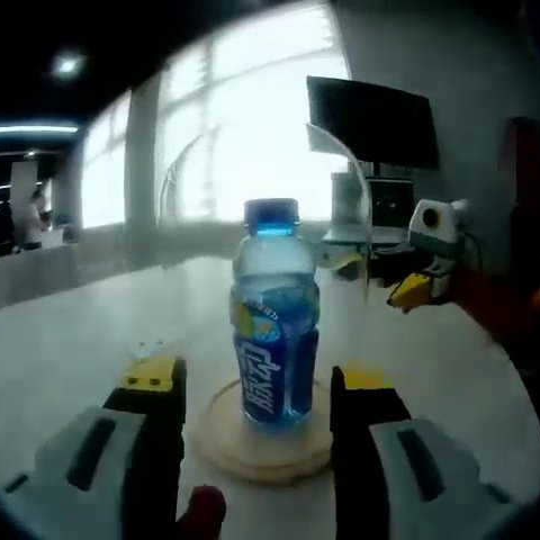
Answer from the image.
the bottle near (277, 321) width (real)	6.4 centimetres
